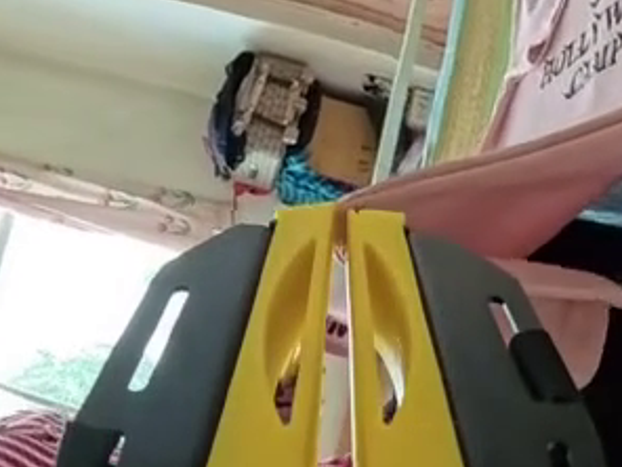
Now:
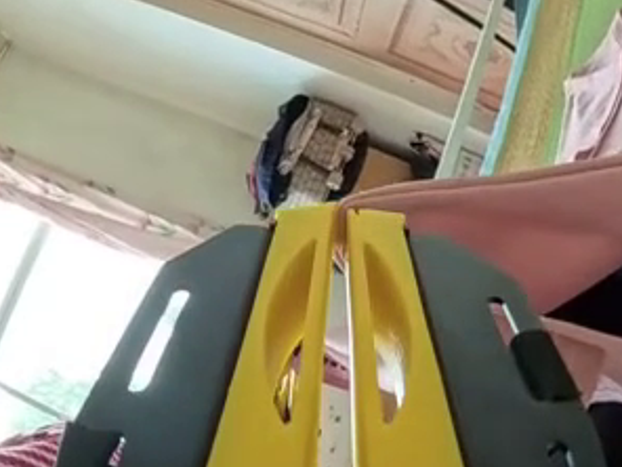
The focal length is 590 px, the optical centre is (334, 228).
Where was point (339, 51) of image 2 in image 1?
[279, 2]
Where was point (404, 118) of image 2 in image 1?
[352, 63]
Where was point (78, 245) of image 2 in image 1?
[44, 230]
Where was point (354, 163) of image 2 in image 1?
[308, 114]
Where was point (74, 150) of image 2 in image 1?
[26, 135]
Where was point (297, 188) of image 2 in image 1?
[253, 147]
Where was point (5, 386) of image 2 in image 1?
out of view
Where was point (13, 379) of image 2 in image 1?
out of view
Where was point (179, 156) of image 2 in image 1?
[133, 127]
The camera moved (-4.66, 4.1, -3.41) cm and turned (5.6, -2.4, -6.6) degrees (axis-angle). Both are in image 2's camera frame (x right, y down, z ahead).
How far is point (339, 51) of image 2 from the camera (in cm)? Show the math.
In image 1: (279, 2)
Lens distortion: too large to triangulate
Depth by eye: about 230.5 cm
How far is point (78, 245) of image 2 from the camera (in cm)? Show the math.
In image 1: (44, 230)
Lens distortion: too large to triangulate
Depth by eye: about 321.3 cm
